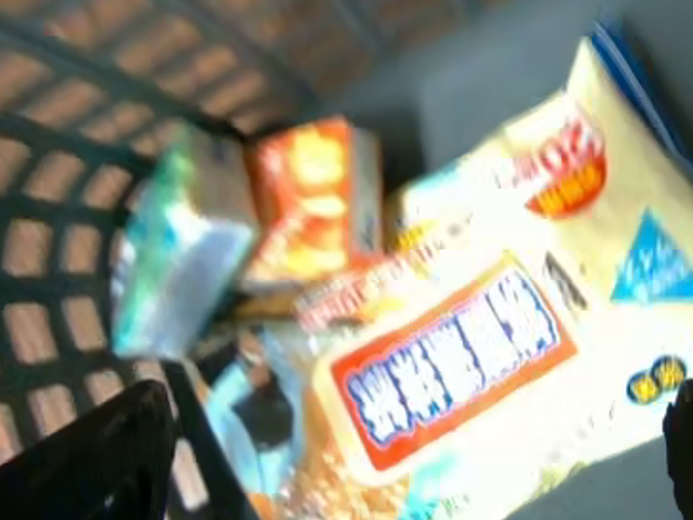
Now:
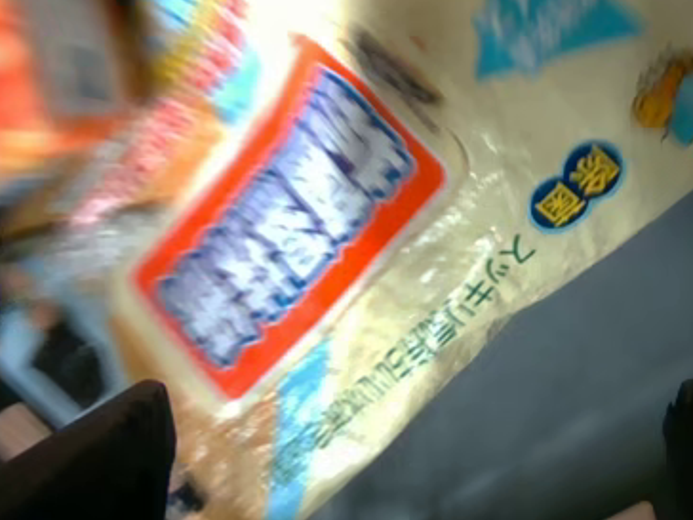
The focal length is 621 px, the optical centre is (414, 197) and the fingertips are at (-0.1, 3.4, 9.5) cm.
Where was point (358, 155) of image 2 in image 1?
[520, 326]
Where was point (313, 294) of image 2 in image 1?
[458, 410]
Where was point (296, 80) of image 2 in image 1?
[493, 271]
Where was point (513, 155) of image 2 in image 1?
[623, 350]
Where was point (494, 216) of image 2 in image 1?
[601, 385]
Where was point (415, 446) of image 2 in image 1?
out of view
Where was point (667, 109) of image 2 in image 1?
out of view
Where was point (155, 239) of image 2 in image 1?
[355, 344]
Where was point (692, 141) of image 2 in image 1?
out of view
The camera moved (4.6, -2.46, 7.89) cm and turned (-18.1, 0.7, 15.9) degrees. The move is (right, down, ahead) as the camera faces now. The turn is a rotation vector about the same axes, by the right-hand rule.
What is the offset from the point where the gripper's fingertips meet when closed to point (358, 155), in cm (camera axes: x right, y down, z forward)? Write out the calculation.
Same point in image 1: (520, 326)
Lens distortion: small
Without the rotation = (520, 326) rotated by (18.1, -0.7, -15.9) degrees = (515, 98)
Disparity in x = 515 - 358 = 157 px
Pixels from centre = 515 - 414 = 101 px
Depth = (focal length * move right - pixels from centre * move ahead) / disparity = (621 * 4.6 - 101 * 7.89) / 157 = (2856.6 - 796.89) / 157 = 2059.71 / 157 = 13.1 cm
Right of the camera = (x - centre x) * depth / focal length = (358 - 414) * 13.1 / 621 = -1.2 cm
Down from the camera = (y - centre y) * depth / focal length = (155 - 197) * 13.1 / 621 = -0.9 cm
Offset = (right, down, depth) - fingertips = (-1.2, -0.9, 13.1) - (-0.1, 3.4, 9.5) = (-1.1, -4.3, 3.6) cm
Would closing now pinch that exact spot? no
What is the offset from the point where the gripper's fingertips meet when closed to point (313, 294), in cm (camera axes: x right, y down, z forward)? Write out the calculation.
Same point in image 1: (458, 410)
Lens distortion: small
Without the rotation = (458, 410) rotated by (18.1, -0.7, -15.9) degrees = (476, 190)
Disparity in x = 476 - 313 = 163 px
Pixels from centre = 476 - 414 = 62 px
Depth = (focal length * move right - pixels from centre * move ahead) / disparity = (621 * 4.6 - 62 * 7.89) / 163 = (2856.6 - 489.18) / 163 = 2367.42 / 163 = 14.5 cm
Right of the camera = (x - centre x) * depth / focal length = (313 - 414) * 14.5 / 621 = -2.4 cm
Down from the camera = (y - centre y) * depth / focal length = (294 - 197) * 14.5 / 621 = 2.3 cm
Offset = (right, down, depth) - fingertips = (-2.4, 2.3, 14.5) - (-0.1, 3.4, 9.5) = (-2.3, -1.1, 5.0) cm
Would closing now pinch that exact spot? no
